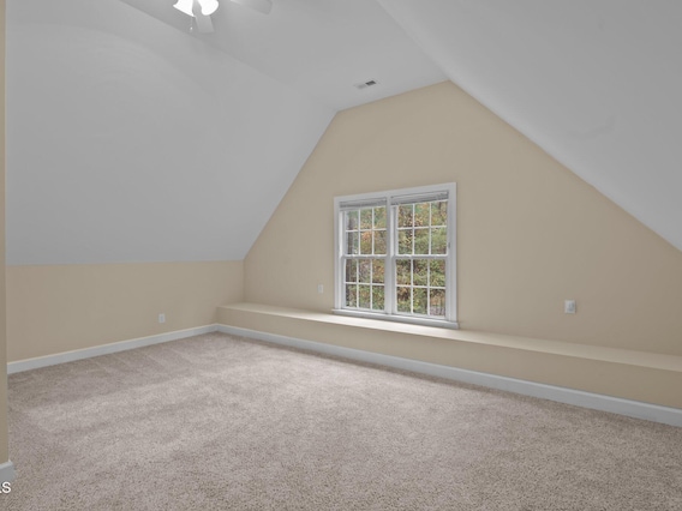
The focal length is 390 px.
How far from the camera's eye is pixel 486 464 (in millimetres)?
2203

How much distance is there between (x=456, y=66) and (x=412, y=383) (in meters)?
2.66

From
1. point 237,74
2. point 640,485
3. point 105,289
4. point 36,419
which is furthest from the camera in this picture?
point 105,289

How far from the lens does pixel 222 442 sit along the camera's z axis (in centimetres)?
255

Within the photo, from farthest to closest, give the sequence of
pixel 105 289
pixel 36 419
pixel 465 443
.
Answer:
pixel 105 289, pixel 36 419, pixel 465 443

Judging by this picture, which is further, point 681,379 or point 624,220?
point 624,220

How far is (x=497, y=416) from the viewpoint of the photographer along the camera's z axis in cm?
283

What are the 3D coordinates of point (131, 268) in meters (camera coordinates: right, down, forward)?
(-2.69, 0.16, 5.06)

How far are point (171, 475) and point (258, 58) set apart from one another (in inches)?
134

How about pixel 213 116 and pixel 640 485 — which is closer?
pixel 640 485

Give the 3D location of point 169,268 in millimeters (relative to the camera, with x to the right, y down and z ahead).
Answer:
(-2373, 175, 5459)

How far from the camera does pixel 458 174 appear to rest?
406 centimetres

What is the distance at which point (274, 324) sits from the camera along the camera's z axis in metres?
5.20

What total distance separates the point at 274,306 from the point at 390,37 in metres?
3.95

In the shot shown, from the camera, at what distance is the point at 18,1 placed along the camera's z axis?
2.58 m

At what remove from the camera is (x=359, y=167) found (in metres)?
4.88

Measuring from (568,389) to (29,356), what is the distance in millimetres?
5246

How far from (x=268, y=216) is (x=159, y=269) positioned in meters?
1.67

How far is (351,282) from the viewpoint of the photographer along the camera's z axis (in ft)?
16.7

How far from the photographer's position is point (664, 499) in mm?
1869

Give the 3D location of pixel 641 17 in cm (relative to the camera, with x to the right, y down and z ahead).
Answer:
(59, -47, 73)

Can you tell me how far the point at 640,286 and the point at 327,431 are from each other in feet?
9.05

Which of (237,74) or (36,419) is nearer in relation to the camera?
(36,419)
